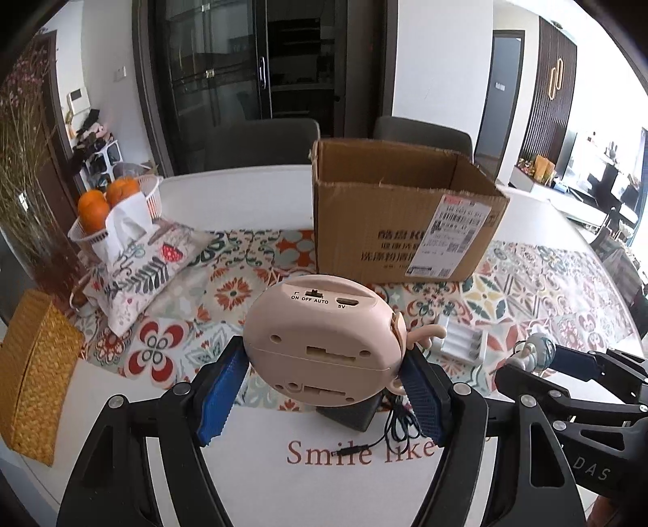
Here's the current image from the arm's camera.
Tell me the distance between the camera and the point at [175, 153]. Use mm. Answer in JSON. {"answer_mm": 1412}
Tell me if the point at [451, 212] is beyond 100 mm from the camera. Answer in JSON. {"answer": true}
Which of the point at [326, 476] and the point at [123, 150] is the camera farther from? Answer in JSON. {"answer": "point at [123, 150]"}
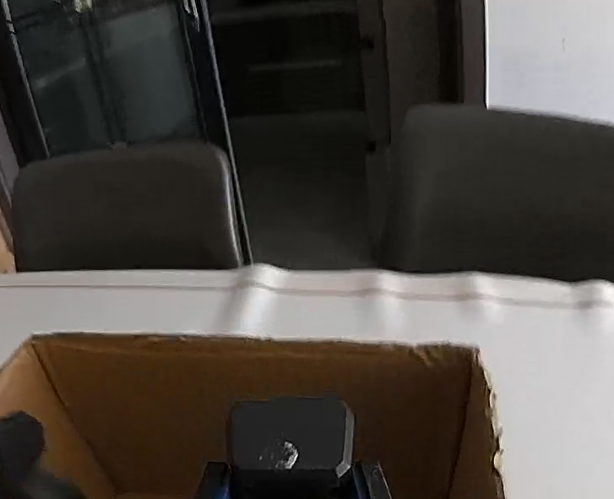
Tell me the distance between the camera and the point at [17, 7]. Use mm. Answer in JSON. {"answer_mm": 1348}
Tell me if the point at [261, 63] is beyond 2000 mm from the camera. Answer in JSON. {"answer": true}
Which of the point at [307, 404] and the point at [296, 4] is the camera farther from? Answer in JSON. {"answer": "point at [296, 4]"}
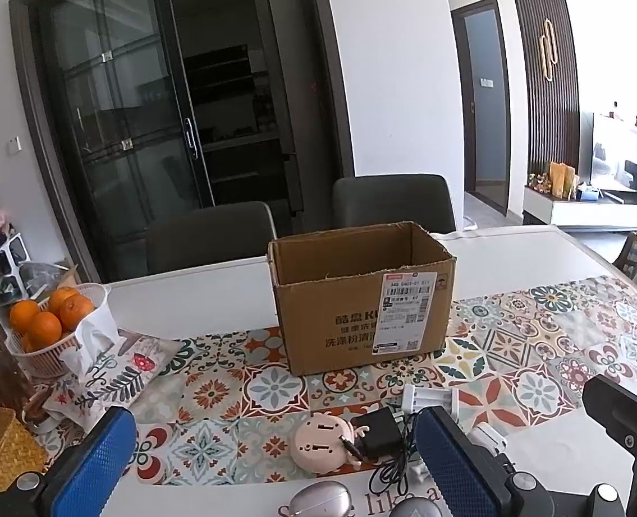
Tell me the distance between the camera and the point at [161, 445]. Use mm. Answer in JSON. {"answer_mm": 366}
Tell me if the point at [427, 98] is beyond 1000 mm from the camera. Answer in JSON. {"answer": true}
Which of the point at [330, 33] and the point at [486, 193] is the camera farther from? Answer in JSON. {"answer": "point at [486, 193]"}
